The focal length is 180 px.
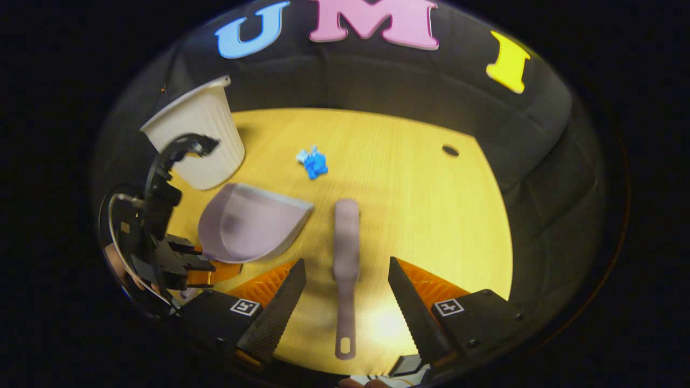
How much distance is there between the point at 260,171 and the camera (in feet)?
1.20

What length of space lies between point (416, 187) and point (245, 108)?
0.78 metres

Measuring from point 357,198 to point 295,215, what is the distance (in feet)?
0.39

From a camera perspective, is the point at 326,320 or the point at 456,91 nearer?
the point at 326,320

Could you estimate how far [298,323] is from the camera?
0.588ft

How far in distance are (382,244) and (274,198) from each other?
21.3 centimetres

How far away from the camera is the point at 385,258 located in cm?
24.5

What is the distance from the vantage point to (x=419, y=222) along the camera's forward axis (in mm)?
282

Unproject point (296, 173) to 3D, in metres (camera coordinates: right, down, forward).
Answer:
(-0.107, -0.062, 0.360)

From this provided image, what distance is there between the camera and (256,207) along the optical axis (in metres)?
0.29

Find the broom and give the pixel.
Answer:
[346,264]

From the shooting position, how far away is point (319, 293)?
0.694 ft

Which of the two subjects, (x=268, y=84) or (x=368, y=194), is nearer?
(x=368, y=194)

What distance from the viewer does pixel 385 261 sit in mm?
242

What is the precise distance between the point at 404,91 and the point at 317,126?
303mm

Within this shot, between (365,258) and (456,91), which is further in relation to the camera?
(456,91)

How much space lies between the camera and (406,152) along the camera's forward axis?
40.2cm

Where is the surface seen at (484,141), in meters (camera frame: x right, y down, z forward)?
(0.518, -0.241, 0.456)

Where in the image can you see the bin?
(219, 124)
